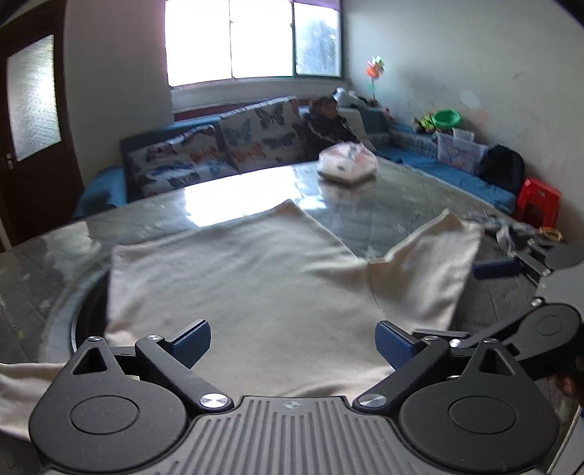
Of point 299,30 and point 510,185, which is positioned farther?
point 299,30

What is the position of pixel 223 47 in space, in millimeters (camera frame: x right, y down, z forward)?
(-699, -2088, 2043)

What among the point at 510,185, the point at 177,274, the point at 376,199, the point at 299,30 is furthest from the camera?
the point at 299,30

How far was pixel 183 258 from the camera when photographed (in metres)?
0.326

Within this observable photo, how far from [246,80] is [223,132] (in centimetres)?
106.5

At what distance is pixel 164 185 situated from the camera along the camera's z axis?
1382 mm

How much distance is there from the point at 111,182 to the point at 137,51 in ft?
3.490

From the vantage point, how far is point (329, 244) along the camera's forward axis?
1.081ft

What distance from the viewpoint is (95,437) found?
0.037 m

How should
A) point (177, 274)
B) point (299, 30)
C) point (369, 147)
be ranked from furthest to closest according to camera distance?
point (299, 30)
point (369, 147)
point (177, 274)

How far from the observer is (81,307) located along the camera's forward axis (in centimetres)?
25.1

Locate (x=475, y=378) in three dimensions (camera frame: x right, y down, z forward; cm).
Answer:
(5.3, 3.5, 6.0)

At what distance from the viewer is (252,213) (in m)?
0.406

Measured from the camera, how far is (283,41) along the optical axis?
227.5cm

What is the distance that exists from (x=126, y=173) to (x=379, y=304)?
176.7cm

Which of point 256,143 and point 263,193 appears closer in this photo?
point 263,193

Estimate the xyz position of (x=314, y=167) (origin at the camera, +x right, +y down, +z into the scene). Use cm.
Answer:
(5.0, -21.4, 62.6)

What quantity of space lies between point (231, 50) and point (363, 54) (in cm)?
143.8

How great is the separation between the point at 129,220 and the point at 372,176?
516 mm

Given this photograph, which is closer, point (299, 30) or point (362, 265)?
point (362, 265)

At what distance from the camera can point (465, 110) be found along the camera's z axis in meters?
1.674

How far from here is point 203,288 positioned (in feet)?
0.915

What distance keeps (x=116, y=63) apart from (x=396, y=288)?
6.973ft
